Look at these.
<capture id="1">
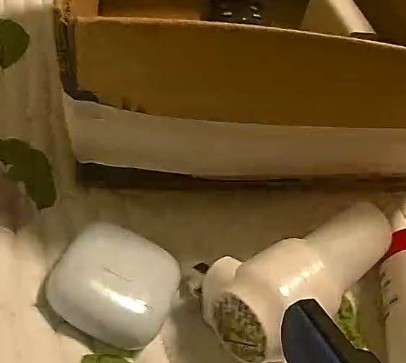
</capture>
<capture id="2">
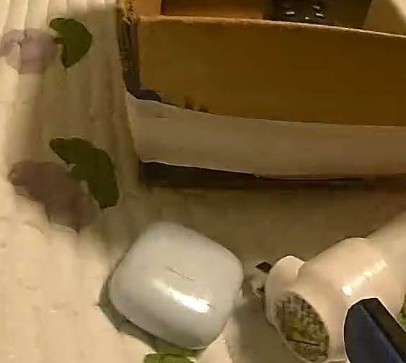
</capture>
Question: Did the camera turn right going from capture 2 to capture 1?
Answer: Yes.

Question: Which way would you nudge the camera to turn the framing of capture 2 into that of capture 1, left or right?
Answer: Right.

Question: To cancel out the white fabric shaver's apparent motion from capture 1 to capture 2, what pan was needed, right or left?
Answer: Right.

